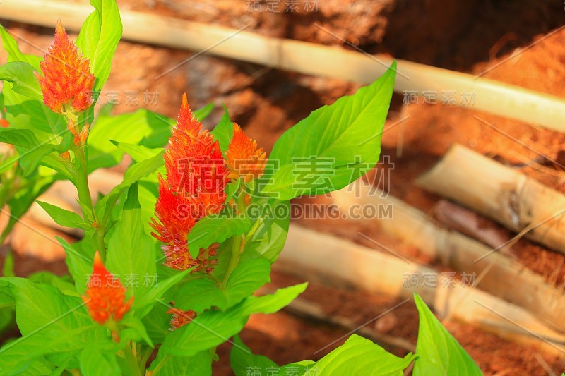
bigger object the broad green leaf seen at [224, 323] | the small orange flower bud seen at [66, 75]: the broad green leaf
sensor-to-green stem seen at [89, 199] distance: 57 cm
estimated width of the orange celosia flower seen at [188, 190]: 4 cm
the small orange flower bud seen at [66, 75] width (real): 3 cm
the orange celosia flower seen at [188, 190] estimated length: 10 cm
